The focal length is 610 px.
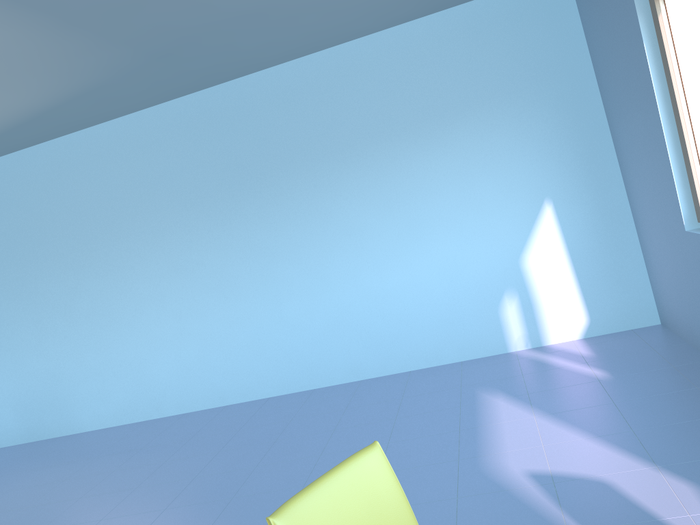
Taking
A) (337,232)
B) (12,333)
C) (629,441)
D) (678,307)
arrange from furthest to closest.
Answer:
(12,333), (337,232), (678,307), (629,441)

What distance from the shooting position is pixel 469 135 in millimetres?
4353

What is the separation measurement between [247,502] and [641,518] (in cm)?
179

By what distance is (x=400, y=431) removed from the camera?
3.39 m

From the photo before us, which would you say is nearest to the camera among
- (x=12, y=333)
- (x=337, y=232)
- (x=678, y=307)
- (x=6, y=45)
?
(x=6, y=45)

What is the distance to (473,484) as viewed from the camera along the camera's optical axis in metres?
2.57

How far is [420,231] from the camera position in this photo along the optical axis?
14.5 ft

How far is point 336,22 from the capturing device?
405 cm

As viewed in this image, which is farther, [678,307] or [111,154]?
[111,154]

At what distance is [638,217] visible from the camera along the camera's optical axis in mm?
3974

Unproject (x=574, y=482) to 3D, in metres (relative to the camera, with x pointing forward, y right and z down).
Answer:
(2.37, 0.88, 0.86)

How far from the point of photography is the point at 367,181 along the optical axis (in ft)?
14.8

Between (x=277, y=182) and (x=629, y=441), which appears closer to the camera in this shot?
(x=629, y=441)

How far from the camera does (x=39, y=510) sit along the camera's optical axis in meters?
3.64

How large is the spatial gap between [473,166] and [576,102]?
2.67 feet

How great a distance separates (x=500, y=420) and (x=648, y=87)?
1.90m

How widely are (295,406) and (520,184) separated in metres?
2.26

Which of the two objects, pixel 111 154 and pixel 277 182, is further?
pixel 111 154

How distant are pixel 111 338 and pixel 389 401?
2575 mm

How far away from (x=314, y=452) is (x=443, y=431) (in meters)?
0.74

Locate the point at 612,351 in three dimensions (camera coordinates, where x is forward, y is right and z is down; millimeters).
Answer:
(3773, 1632, 555)

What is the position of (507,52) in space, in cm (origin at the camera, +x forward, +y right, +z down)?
(430, 112, -149)

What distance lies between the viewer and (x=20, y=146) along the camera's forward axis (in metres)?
5.08
